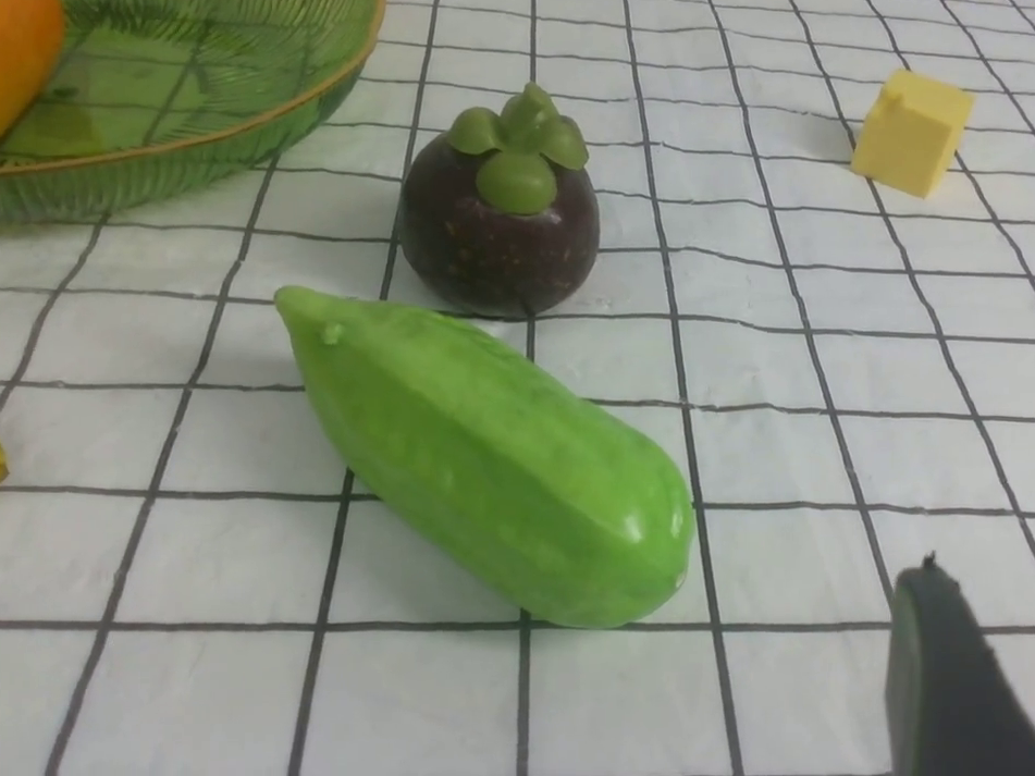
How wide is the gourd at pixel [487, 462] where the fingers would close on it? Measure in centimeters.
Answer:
5.0
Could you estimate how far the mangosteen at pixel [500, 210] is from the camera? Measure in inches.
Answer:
11.9
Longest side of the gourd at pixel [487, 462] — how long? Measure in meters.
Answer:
0.121
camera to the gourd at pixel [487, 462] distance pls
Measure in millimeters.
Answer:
224
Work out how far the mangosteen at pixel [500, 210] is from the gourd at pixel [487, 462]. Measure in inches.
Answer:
4.2
